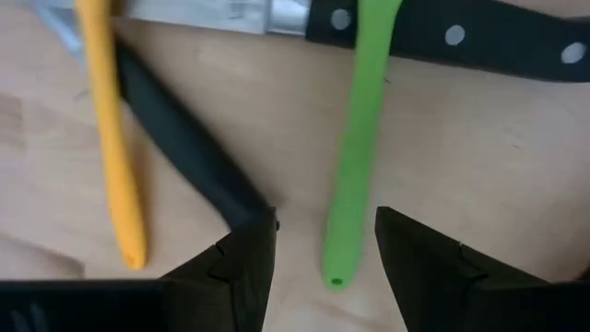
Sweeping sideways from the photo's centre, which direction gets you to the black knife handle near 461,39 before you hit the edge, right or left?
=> right
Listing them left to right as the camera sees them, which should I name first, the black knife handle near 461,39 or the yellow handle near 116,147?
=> the yellow handle
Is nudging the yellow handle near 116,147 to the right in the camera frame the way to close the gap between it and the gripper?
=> yes
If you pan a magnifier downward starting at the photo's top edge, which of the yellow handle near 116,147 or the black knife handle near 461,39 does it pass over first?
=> the black knife handle
